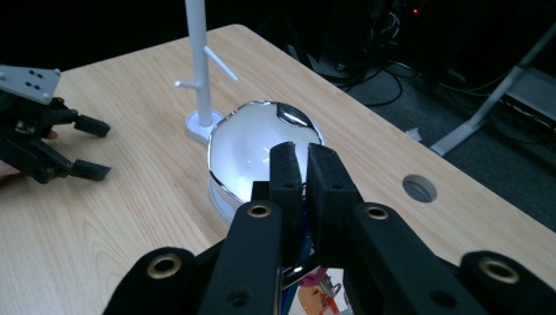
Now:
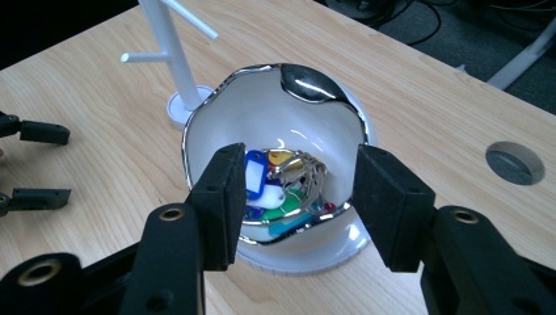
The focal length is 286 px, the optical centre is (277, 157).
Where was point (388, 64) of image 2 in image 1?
[347, 115]
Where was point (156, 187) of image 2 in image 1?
[173, 175]
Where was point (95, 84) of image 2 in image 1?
[127, 97]
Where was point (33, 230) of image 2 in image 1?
[76, 194]
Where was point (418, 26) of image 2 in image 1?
[384, 92]
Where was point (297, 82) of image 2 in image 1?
[285, 114]
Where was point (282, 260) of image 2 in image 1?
hidden
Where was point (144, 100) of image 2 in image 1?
[167, 114]
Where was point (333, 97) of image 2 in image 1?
[305, 125]
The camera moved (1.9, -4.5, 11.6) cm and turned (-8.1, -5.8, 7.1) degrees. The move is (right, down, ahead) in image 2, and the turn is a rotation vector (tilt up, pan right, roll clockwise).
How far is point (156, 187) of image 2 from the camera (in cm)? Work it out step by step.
Match in image 1: (173, 175)
Lens distortion: small
With the camera's turn undone = (173, 175) rotated by (8.1, 5.8, -7.1) degrees = (205, 145)
Disparity in x = 205 − 156 = 49 px
Pixels from centre = 205 − 277 = -72 px
Depth = (focal length × move right − pixels from centre × move ahead) ÷ disparity = (286 × 1.9 − (-72) × 11.6) ÷ 49 = (543.4 − (-835.2)) ÷ 49 = 1378.6 ÷ 49 = 28.1 cm
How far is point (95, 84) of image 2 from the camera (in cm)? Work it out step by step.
Match in image 1: (127, 97)
Lens distortion: small
With the camera's turn undone = (127, 97) rotated by (8.1, 5.8, -7.1) degrees = (149, 75)
Disparity in x = 149 − 95 = 54 px
Pixels from centre = 149 − 277 = -128 px
Depth = (focal length × move right − pixels from centre × move ahead) ÷ disparity = (286 × 1.9 − (-128) × 11.6) ÷ 54 = (543.4 − (-1484.8)) ÷ 54 = 2028.2 ÷ 54 = 37.6 cm
